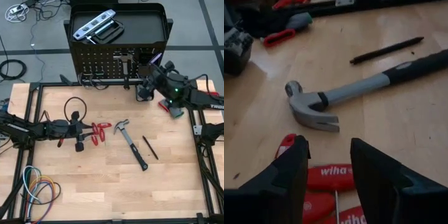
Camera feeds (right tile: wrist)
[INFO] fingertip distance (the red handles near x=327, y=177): 97 mm
